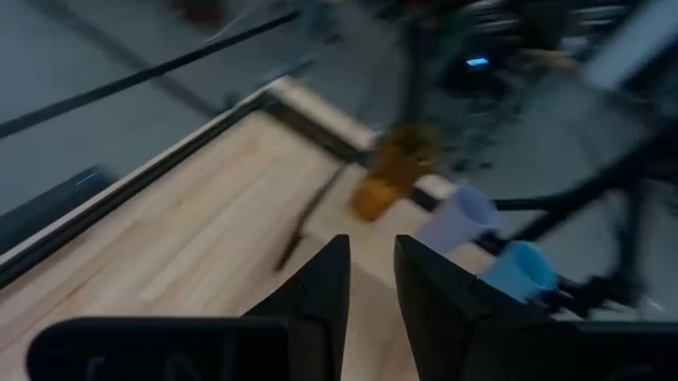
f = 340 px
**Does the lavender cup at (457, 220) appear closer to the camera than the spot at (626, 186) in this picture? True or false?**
True.

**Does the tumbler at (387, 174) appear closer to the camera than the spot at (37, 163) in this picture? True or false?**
True.

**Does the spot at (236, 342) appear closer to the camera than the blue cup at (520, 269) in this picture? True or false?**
True.

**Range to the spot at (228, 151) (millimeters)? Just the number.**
751

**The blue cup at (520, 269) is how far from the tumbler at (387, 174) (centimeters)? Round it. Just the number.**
26

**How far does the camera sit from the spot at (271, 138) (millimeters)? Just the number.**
840

